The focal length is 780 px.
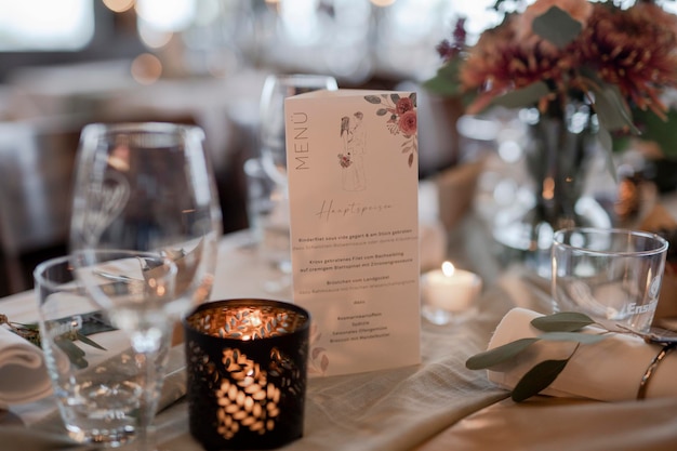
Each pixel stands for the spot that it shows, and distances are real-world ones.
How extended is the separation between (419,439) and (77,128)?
225 cm

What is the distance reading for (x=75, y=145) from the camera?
8.13 feet

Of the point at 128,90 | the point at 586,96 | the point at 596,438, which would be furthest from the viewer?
the point at 128,90

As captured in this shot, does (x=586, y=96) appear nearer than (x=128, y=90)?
Yes

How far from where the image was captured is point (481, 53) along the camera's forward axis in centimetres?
110

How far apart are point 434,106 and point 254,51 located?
339 cm

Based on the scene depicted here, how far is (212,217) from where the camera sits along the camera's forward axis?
76cm

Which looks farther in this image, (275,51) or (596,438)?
(275,51)

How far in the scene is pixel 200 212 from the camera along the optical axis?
75 centimetres

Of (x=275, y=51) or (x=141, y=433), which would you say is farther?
(x=275, y=51)

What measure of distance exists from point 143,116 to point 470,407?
2.14m

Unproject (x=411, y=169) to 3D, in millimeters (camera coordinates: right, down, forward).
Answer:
(77, -59, 823)

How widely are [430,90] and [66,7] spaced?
240 inches

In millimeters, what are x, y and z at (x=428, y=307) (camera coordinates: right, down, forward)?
(120, 109, 1035)

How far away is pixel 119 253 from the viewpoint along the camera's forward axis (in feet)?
2.42

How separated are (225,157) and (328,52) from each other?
3811 mm

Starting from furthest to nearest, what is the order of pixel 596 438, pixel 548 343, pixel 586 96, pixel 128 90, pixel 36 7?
1. pixel 36 7
2. pixel 128 90
3. pixel 586 96
4. pixel 548 343
5. pixel 596 438

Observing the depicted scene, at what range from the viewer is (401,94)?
81 cm

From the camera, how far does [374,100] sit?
0.81 meters

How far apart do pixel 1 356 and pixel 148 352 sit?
0.17m

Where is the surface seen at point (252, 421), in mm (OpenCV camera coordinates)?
(-71, 161, 639)

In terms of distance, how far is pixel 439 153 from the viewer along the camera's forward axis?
3.40m

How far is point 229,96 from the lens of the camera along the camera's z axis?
15.8ft
